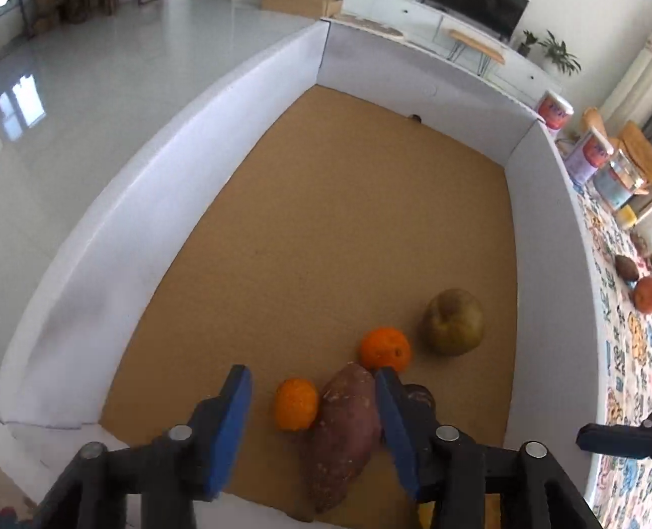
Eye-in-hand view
<question>the depth at the green pear at (x=454, y=321) (mm)? Leave out the unit.</question>
<answer>189</answer>
<question>Say which is nearer to the lens: the sweet potato at (x=347, y=433) or the spot at pixel (x=410, y=316).</question>
<answer>sweet potato at (x=347, y=433)</answer>
<question>the spot at pixel (x=299, y=266) further from lens than the spot at pixel (x=233, y=528)
(Y/N)</question>
<answer>Y.</answer>
<question>If I'm looking through this camera, how far away is the spot at pixel (x=450, y=438) (mm)? Leave out the unit.</question>
<answer>70</answer>
<question>Report the point-to-point distance between the spot at pixel (x=290, y=174) and the green pear at (x=454, y=321). (in mm) Leave out the unit.</question>
<answer>188</answer>
